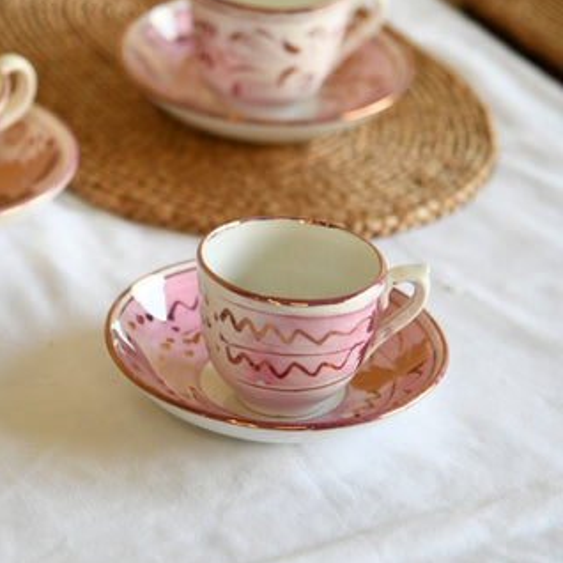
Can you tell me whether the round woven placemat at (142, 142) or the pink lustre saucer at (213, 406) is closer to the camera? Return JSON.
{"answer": "pink lustre saucer"}
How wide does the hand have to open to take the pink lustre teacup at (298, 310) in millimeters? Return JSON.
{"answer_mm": 80}
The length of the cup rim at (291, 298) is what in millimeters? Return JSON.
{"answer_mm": 74}
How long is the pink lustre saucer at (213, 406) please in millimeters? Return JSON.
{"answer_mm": 137}
